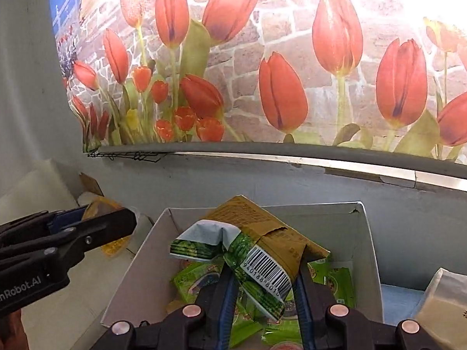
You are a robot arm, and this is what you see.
What is the depth value of the white cardboard box at (337, 226)? Answer in metres. Number only. -> 0.313
How long do you think the barcode at (266, 271) is? Answer in metres. Number only. -> 0.024
For this image, determine the depth of the barcode at (266, 271). Answer in metres. Number only. -> 0.099
